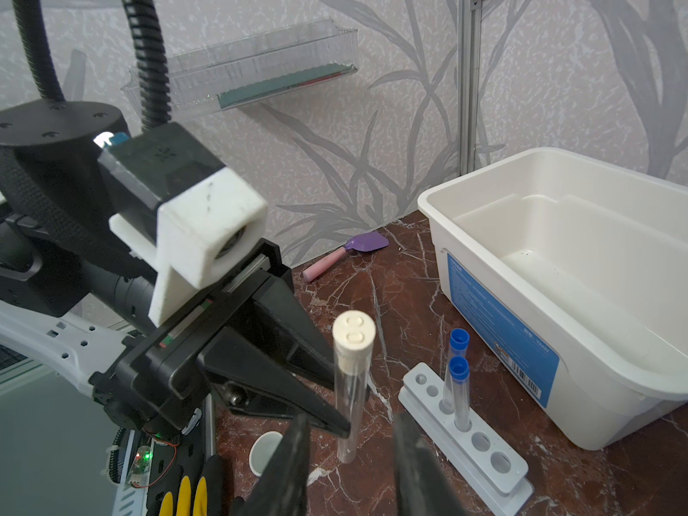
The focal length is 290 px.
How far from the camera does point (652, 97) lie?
1.369ft

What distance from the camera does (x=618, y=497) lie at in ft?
0.899

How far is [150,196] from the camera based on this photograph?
0.092 meters

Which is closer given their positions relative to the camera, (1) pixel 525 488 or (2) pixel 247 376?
(2) pixel 247 376

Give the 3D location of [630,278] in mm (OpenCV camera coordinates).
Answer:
(377, 26, 377)

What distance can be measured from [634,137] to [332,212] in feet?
1.861

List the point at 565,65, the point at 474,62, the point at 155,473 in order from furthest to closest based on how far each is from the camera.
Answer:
the point at 474,62, the point at 565,65, the point at 155,473

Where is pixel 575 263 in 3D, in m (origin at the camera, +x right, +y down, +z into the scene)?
(0.360, 0.009, 0.446)

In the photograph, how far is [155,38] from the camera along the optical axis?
10.5 centimetres

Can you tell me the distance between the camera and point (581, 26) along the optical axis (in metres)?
0.460

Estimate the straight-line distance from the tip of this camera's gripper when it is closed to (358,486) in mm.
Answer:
306

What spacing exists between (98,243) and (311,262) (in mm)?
508

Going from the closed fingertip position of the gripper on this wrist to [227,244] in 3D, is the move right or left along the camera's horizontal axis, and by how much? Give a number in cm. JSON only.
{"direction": "left", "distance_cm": 4.1}

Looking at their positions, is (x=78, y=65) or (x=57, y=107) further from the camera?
(x=78, y=65)

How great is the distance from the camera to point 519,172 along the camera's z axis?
1.492ft

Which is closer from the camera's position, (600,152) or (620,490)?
(620,490)

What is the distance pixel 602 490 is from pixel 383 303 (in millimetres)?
333

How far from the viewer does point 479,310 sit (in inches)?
15.10

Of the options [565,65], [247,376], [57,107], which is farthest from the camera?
[565,65]

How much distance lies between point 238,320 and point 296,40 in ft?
1.803

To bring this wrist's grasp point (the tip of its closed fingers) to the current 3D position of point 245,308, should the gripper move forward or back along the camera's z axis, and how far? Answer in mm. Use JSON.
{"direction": "forward", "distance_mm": 68}

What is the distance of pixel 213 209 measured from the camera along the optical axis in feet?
0.322

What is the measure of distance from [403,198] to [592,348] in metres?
0.623

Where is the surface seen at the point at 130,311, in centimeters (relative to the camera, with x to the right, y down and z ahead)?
(-12.9, 3.1, 17.8)

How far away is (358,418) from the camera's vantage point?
5.49 inches

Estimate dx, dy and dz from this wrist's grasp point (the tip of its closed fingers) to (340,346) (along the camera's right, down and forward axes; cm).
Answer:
(-0.1, -2.2, 0.8)

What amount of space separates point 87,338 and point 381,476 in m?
0.368
